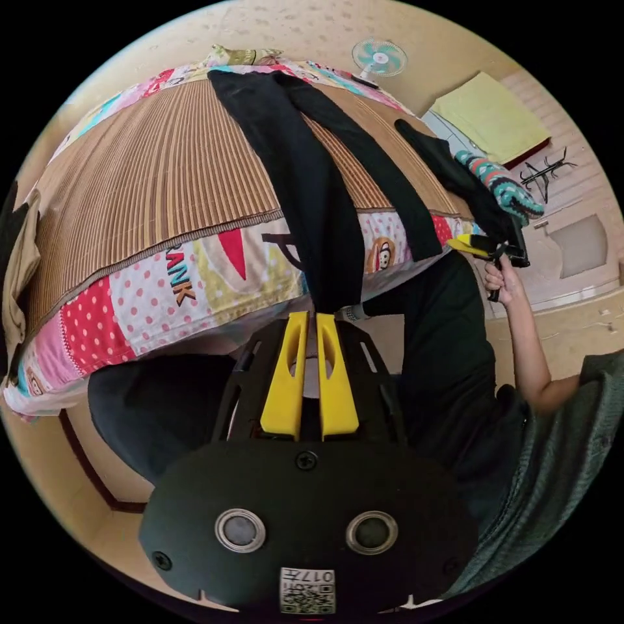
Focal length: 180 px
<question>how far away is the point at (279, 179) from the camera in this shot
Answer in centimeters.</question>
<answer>21.5</answer>
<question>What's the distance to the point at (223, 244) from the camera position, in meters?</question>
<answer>0.190</answer>
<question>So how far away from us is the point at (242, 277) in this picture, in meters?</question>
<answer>0.203</answer>
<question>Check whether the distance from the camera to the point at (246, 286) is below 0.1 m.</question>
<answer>Nope</answer>
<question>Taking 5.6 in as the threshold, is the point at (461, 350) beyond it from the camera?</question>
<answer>Yep</answer>
